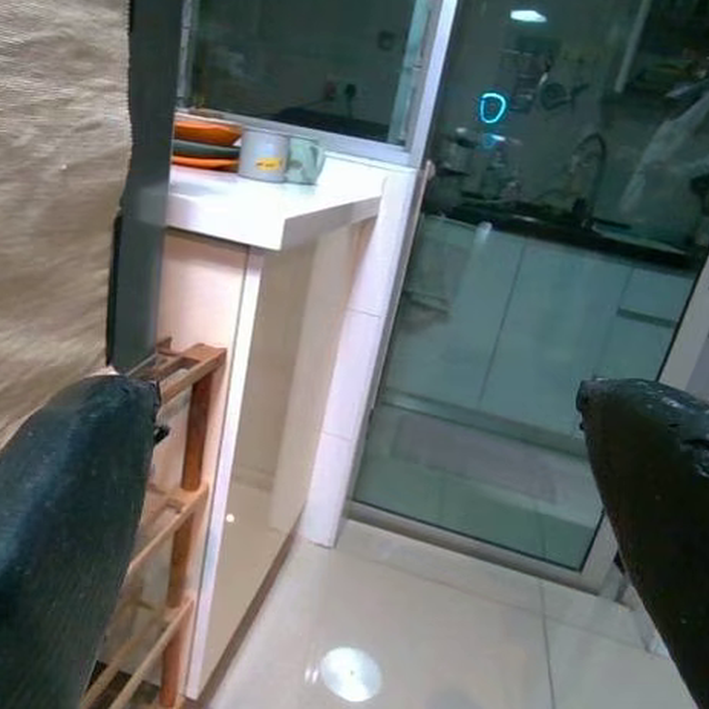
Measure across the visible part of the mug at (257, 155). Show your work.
Actual span ≈ 7.3 cm
Edges: (239, 153), (286, 159)
Span in pixels = √((286 − 239)² + (159 − 153)²) = 47 px
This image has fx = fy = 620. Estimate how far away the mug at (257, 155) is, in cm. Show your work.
Depth = focal length × actual span / span in pixels = 620 × 7.3 / 47 = 96.3 cm
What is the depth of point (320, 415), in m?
1.161
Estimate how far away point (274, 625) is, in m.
1.094
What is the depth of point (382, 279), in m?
1.104
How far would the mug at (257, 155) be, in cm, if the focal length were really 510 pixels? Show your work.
Depth = focal length × actual span / span in pixels = 510 × 7.3 / 47 = 79.2 cm
